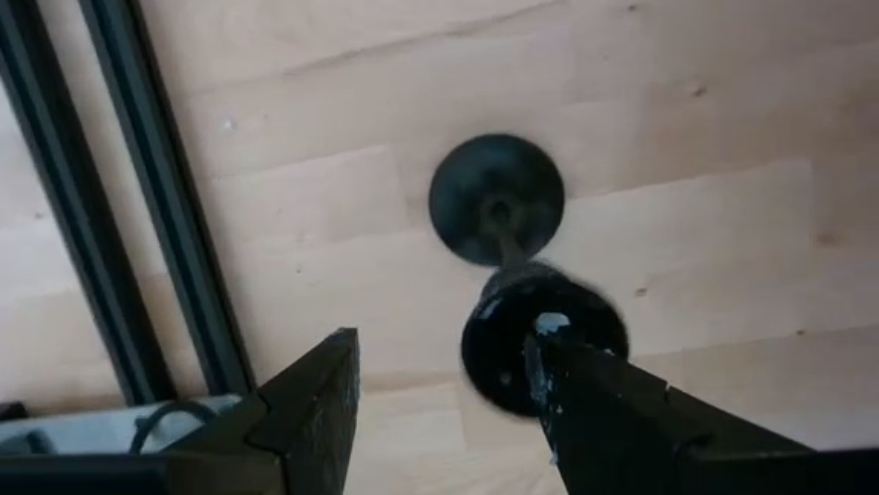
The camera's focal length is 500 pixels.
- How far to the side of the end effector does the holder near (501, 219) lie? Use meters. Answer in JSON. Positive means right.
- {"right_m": 0.044}
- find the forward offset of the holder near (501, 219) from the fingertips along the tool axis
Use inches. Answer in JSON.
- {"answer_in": 5.7}
